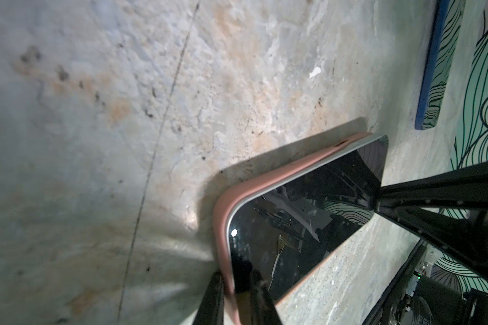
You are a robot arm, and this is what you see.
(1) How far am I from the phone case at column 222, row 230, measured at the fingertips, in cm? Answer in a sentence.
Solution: Measured at the fingertips, my distance to the phone case at column 222, row 230 is 3.2 cm.
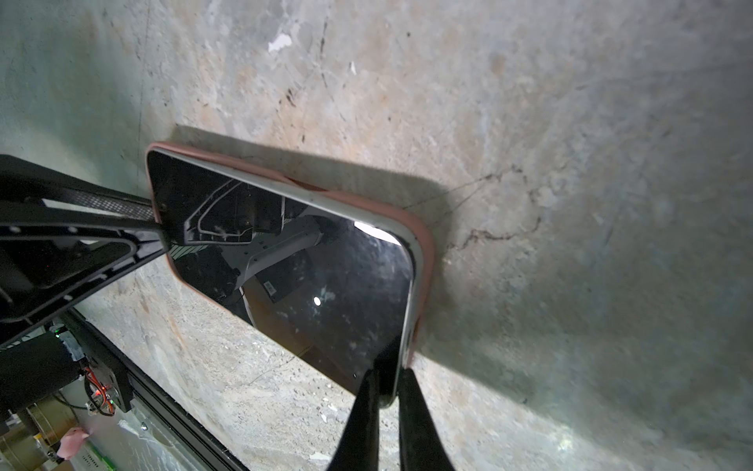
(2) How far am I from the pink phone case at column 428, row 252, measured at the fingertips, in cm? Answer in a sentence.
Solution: Measured at the fingertips, my distance to the pink phone case at column 428, row 252 is 4.7 cm.
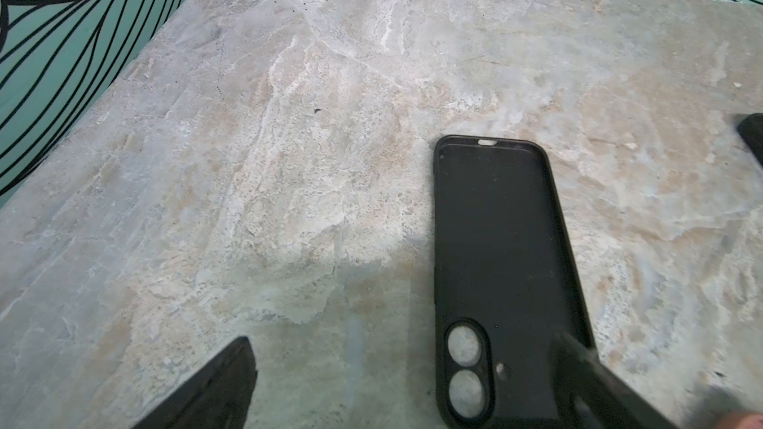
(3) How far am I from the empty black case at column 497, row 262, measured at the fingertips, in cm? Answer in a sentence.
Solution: Measured at the fingertips, my distance to the empty black case at column 497, row 262 is 9.0 cm.
